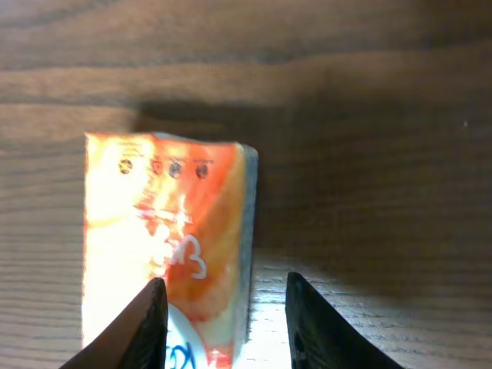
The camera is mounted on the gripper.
What is the current distance between the fingertips and the package?
37 mm

